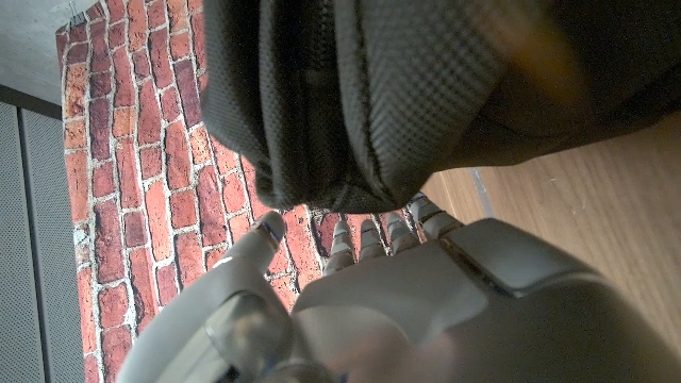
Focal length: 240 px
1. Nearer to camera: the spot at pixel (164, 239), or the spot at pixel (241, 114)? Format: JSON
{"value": "spot at pixel (241, 114)"}
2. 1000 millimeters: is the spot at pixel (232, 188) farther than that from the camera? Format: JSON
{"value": false}
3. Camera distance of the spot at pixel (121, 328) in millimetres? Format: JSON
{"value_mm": 563}
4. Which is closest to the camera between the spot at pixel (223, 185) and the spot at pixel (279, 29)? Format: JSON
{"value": "spot at pixel (279, 29)"}
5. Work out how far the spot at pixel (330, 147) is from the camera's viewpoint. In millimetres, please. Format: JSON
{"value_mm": 79}
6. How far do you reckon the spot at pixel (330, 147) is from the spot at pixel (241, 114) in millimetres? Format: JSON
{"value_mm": 29}
